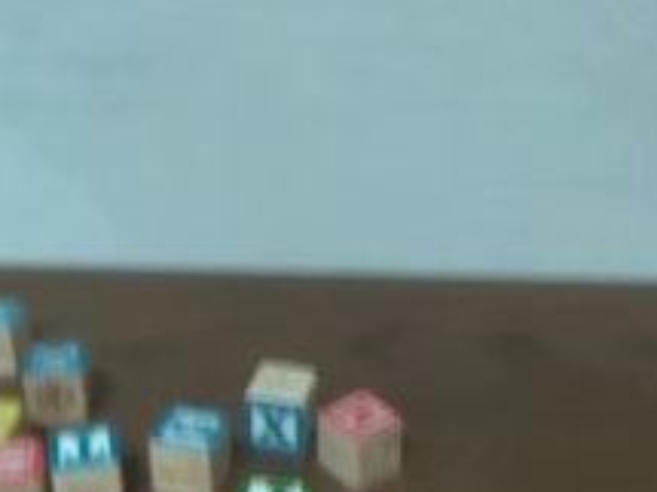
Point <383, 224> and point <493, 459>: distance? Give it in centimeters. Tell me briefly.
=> It's about 21.0 cm.
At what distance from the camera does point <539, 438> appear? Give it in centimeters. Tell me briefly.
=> It's about 51.0 cm away.
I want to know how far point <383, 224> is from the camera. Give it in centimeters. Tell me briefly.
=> About 65.9 cm.
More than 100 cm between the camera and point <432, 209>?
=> nope
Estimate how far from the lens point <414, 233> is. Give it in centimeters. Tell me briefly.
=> Roughly 66.0 cm.
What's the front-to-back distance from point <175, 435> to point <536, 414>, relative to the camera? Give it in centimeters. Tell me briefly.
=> Depth difference is 7.3 cm.
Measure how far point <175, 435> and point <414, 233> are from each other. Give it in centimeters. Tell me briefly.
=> About 25.8 cm.
